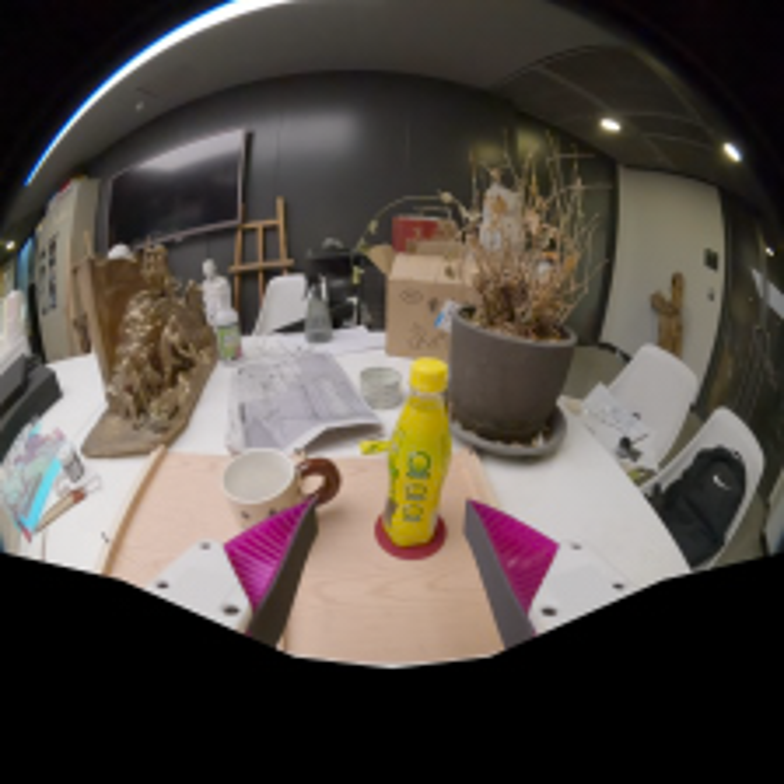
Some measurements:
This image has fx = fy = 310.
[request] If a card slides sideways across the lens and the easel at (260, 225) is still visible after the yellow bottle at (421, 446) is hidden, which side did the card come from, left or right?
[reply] right
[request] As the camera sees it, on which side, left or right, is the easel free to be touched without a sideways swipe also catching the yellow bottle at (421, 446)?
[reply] left
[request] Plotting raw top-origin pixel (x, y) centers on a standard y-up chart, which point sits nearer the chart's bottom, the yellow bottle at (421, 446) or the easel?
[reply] the easel
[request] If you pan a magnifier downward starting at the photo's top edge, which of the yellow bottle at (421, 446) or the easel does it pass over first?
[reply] the easel
